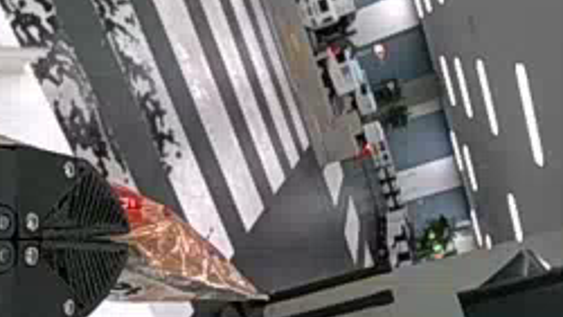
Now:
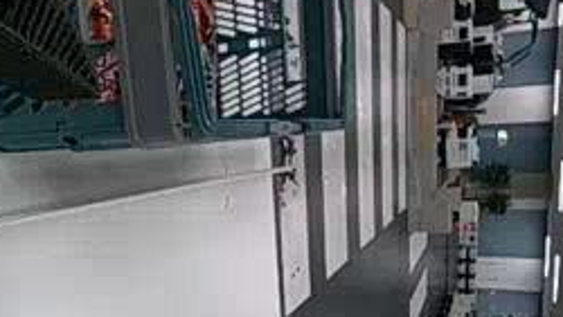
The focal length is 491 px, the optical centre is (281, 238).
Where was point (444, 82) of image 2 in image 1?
[307, 12]
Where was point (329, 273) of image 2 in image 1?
[248, 225]
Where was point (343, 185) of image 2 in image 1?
[232, 136]
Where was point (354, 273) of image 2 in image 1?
[274, 218]
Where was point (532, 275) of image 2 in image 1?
[449, 172]
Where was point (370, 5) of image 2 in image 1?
out of view
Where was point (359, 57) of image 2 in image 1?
[205, 2]
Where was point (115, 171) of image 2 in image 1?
out of view
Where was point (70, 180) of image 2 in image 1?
out of view
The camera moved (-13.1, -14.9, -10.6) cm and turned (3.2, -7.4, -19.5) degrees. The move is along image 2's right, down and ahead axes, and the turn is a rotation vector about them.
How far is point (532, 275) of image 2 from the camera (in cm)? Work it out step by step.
Match in image 1: (449, 172)
Lens distortion: small
Without the rotation = (449, 172) rotated by (-3.2, 7.4, 19.5) degrees = (530, 270)
Parallax in y = 270 - 275 = -5 px, too small to triangulate
Depth ≈ 1400.4 cm
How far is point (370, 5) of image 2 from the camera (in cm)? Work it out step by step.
Match in image 1: out of view, so can't triangulate
Depth ≈ 426.2 cm
